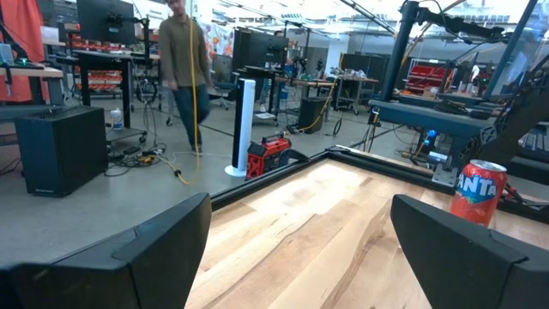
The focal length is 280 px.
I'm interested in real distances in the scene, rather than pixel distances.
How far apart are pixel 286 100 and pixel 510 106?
4518 millimetres

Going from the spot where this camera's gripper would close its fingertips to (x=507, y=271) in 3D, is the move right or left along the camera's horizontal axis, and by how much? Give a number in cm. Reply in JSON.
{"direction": "right", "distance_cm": 4.0}

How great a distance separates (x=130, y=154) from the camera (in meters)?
2.692

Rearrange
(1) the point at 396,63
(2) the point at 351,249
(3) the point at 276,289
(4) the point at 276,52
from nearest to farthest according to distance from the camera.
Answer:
(3) the point at 276,289
(2) the point at 351,249
(1) the point at 396,63
(4) the point at 276,52

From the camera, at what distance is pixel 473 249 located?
2.70 inches

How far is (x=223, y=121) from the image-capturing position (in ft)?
14.798

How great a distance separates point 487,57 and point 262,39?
9.010 ft

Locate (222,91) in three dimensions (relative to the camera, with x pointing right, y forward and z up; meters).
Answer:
(-0.913, 4.671, 1.111)

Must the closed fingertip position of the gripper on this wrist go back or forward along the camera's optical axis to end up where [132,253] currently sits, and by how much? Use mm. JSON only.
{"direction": "back", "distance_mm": 49}

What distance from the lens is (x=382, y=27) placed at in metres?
4.933

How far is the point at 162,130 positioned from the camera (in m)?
3.693

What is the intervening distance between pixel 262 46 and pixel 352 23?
243.0 centimetres

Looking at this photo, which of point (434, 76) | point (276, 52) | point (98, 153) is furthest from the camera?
point (434, 76)

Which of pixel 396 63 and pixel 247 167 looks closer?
pixel 396 63

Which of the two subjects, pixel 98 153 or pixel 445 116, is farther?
pixel 98 153

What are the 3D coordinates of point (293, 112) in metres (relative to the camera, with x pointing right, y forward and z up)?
(0.298, 4.930, 0.790)

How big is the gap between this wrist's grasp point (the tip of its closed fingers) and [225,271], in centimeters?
27.9

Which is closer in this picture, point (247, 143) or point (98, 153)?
point (98, 153)

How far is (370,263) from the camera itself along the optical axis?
1.284 feet

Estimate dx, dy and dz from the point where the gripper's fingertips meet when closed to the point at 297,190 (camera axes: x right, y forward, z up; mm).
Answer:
(33, 485, -51)

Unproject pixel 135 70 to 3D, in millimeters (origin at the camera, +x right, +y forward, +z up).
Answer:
(-1736, 3376, 1061)

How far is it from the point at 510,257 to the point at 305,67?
5120mm

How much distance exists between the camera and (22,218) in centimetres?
165.7

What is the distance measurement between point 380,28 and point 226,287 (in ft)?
18.450

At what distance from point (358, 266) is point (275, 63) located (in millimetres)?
3570

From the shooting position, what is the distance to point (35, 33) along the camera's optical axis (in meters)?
2.205

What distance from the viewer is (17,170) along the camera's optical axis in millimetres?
2195
